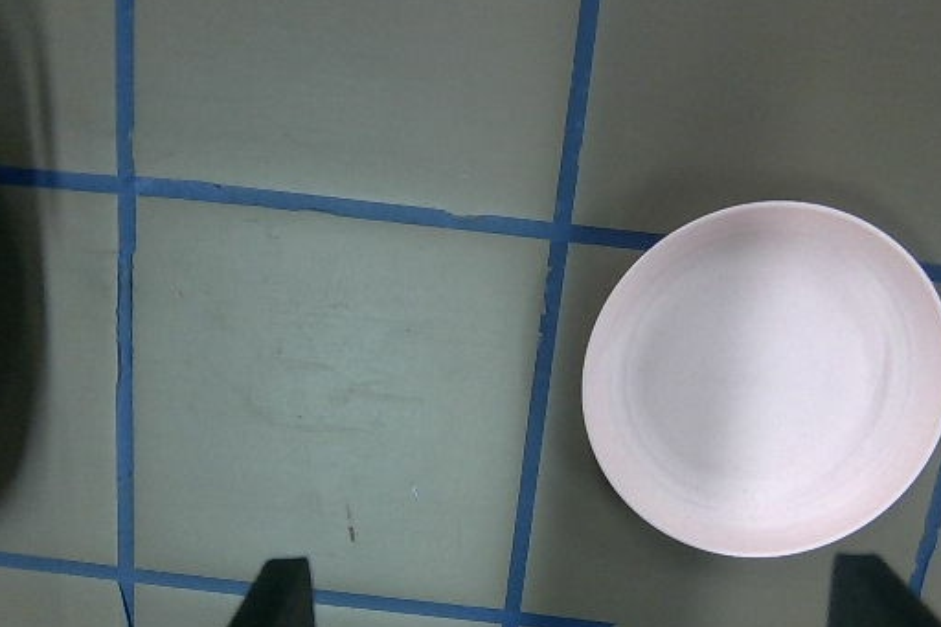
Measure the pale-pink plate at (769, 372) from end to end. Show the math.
Actual span ≈ 19.7 cm
Endpoints: (636, 511), (901, 246)
Apparent span = sqrt((901 - 636)^2 + (511 - 246)^2) = 375 px
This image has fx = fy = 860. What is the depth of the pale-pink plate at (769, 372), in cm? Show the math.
Depth = focal length * actual span / apparent span = 860 * 19.7 / 375 = 45.2 cm
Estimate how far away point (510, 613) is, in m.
0.528
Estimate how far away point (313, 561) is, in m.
0.523
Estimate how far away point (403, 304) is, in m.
0.481
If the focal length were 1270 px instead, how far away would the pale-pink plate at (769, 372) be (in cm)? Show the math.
Depth = focal length * actual span / apparent span = 1270 * 19.7 / 375 = 66.7 cm
